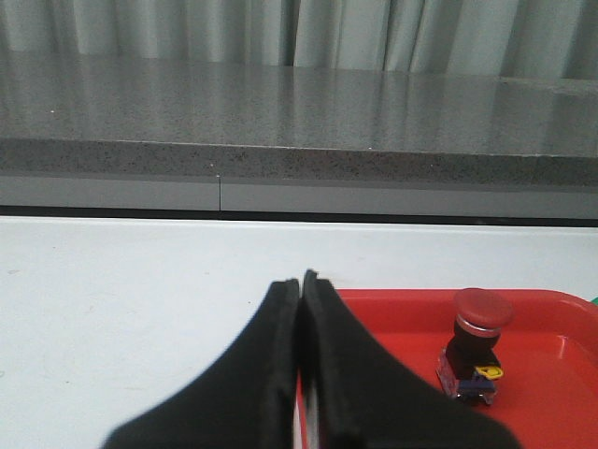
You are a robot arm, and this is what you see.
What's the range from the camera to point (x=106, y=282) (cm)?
The camera depth at point (x=106, y=282) is 44.1 centimeters.
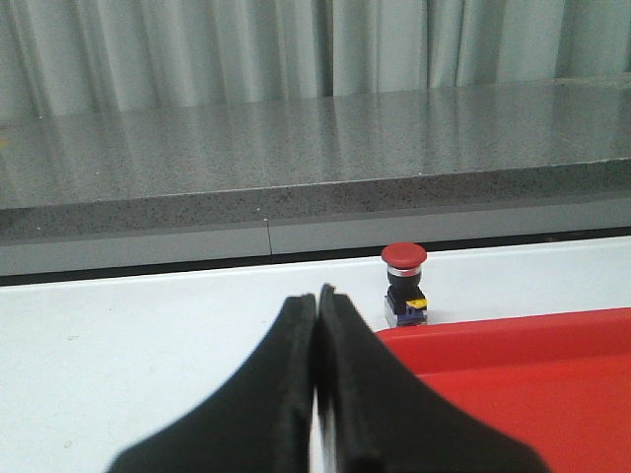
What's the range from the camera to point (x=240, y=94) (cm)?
The camera depth at point (x=240, y=94) is 105.6 centimeters.
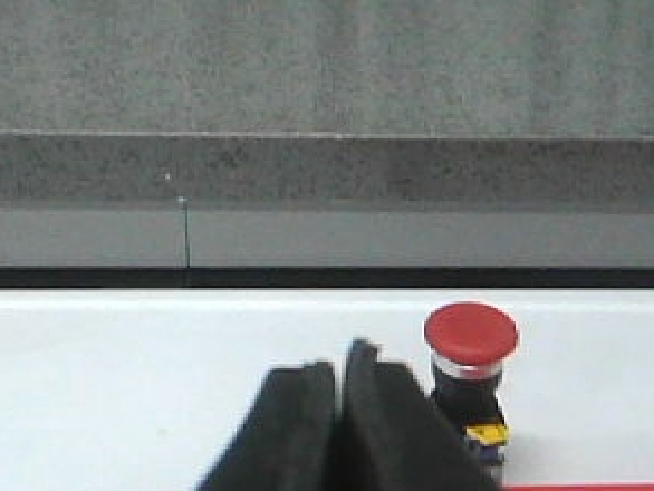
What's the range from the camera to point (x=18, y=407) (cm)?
The camera depth at point (x=18, y=407) is 52.3 centimeters.
